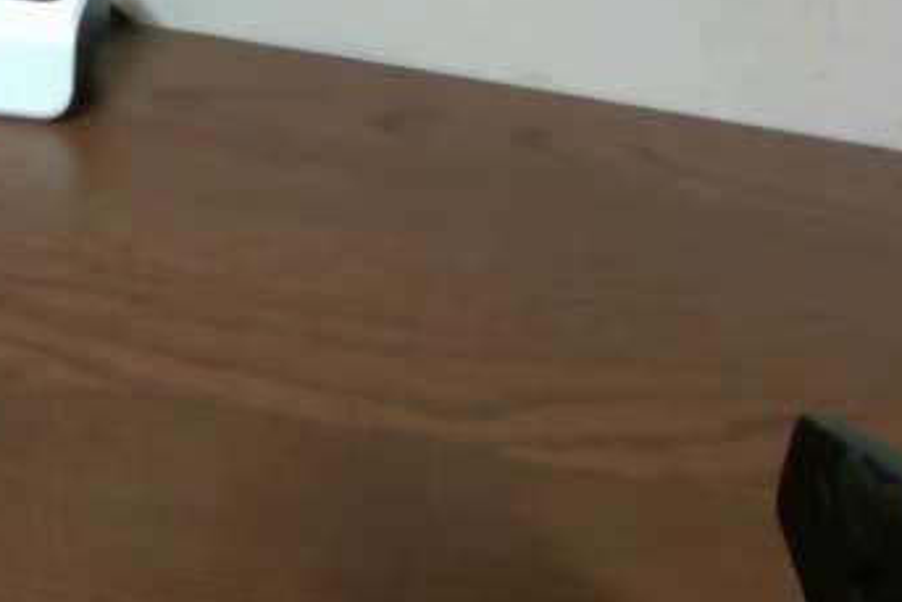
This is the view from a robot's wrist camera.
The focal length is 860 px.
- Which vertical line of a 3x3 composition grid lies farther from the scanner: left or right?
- Right
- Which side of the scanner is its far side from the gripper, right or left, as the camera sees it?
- Left
